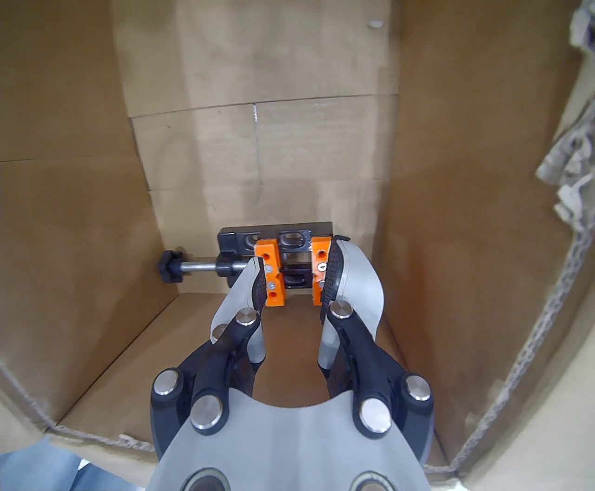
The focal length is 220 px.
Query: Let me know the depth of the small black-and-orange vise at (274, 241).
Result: 17.9 cm or so.
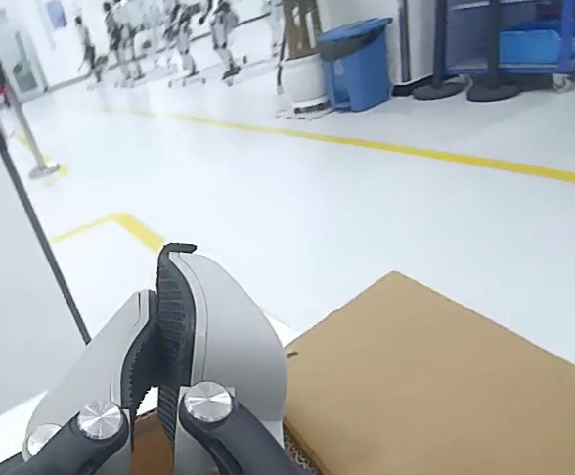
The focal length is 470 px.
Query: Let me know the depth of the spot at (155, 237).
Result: 219.8 cm or so.
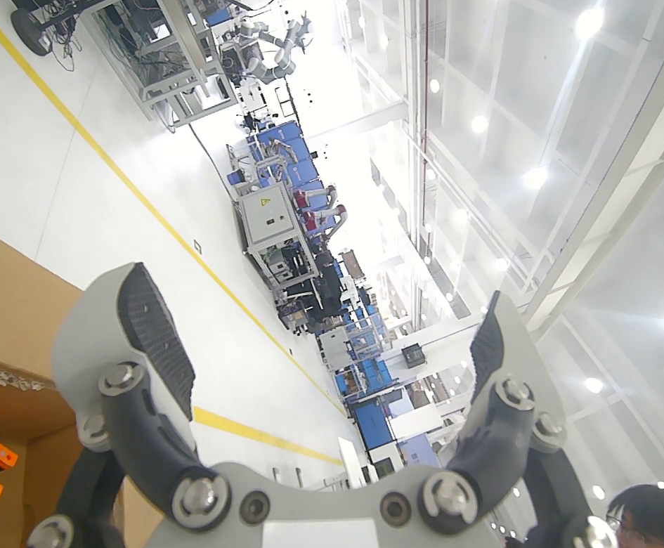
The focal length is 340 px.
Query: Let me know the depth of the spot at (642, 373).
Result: 686.8 cm or so.
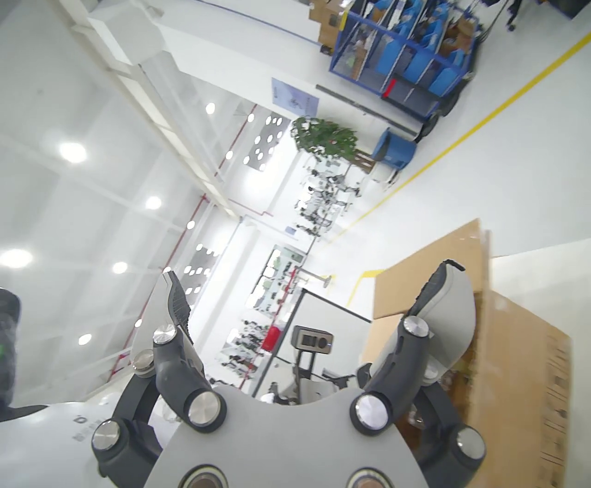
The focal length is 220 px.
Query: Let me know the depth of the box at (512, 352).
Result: 26.0 cm or so.
